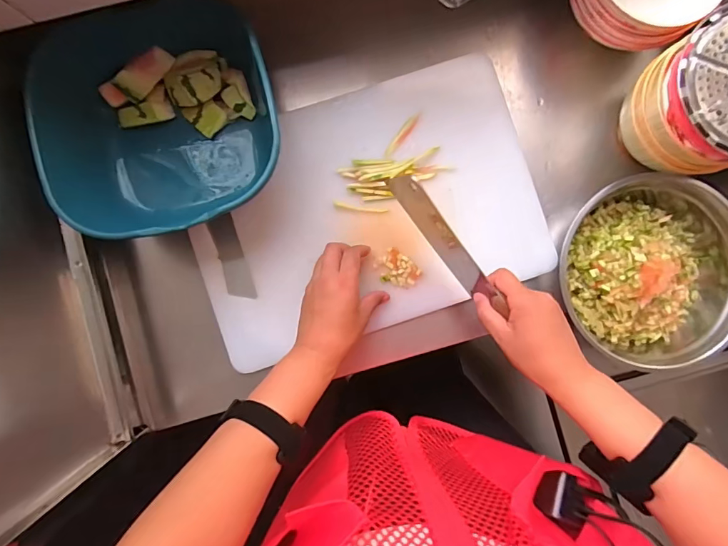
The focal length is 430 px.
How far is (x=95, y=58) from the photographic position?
1.597 feet

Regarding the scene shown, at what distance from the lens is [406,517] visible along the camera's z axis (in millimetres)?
332

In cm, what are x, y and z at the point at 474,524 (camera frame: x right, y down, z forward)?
(8.4, 19.1, 33.1)

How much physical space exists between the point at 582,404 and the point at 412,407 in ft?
1.89

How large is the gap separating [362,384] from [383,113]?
0.62m

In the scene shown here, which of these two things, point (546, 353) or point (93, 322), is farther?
point (93, 322)

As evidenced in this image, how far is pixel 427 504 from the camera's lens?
35.0 centimetres

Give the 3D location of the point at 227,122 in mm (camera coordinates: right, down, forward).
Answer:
(-170, -188, 527)

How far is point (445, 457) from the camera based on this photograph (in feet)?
1.49

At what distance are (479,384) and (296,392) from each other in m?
0.56

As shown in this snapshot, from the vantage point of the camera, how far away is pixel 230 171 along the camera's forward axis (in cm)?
52.8

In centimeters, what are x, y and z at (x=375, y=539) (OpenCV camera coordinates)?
(0.8, 18.4, 30.1)

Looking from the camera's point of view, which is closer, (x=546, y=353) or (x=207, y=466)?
(x=207, y=466)

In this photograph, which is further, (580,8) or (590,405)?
(580,8)

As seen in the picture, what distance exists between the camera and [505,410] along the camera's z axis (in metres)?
0.84

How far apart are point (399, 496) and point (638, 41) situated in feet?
1.74

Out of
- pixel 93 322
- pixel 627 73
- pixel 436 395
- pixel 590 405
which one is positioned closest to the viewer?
pixel 590 405

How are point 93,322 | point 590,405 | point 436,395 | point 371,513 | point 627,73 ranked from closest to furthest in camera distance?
point 371,513 → point 590,405 → point 93,322 → point 627,73 → point 436,395

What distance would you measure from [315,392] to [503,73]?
17.96 inches

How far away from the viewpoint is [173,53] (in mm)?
521

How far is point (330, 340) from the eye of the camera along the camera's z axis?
445 mm

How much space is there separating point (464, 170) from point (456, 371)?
51.3 cm

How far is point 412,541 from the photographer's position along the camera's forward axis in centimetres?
30.6
